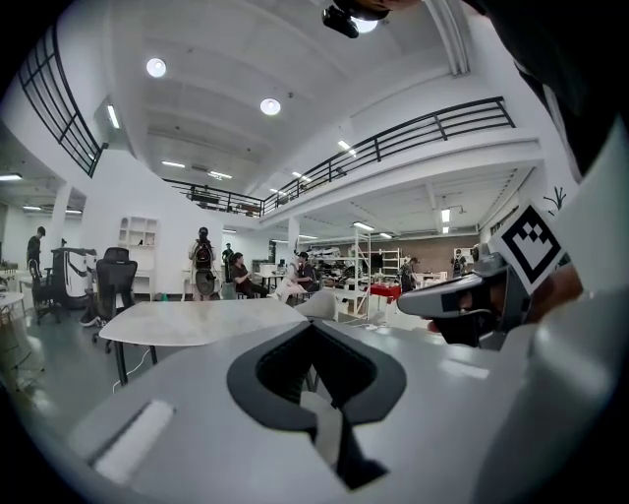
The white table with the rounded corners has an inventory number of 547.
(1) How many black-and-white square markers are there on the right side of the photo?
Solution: Just one
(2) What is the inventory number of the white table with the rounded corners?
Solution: It is 547
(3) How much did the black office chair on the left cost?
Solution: The photo can't tell
(4) Ranking point <267, 155> and the table at pixel <197, 319> by distance from the camera, which comes out farther?
Solution: point <267, 155>
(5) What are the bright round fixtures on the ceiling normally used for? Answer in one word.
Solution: Lighting
